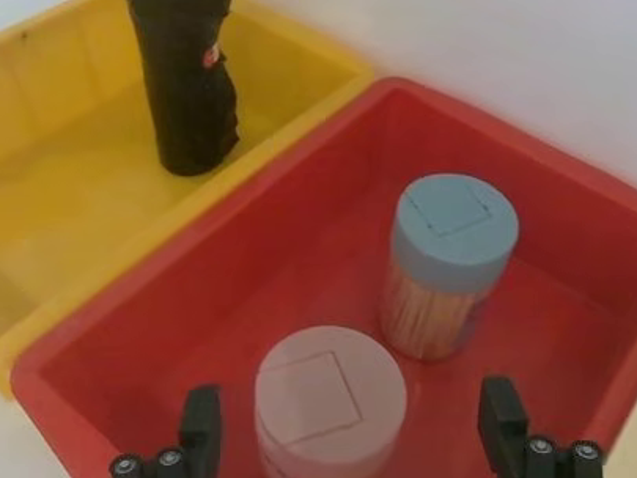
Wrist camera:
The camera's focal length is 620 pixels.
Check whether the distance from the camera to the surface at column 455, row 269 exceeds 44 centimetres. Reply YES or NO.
NO
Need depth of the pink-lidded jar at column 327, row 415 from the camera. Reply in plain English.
In camera coordinates, the pink-lidded jar at column 327, row 415 has a depth of 19.4 centimetres.
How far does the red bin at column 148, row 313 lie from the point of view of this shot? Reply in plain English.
The red bin at column 148, row 313 has a depth from the camera of 24.9 centimetres.
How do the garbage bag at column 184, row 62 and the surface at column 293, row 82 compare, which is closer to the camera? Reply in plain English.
Of the garbage bag at column 184, row 62 and the surface at column 293, row 82, the lower depth value goes to the garbage bag at column 184, row 62.
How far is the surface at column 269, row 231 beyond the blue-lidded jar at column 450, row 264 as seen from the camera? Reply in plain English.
Compared with the blue-lidded jar at column 450, row 264, the surface at column 269, row 231 is farther from the lens by 5.8 centimetres.
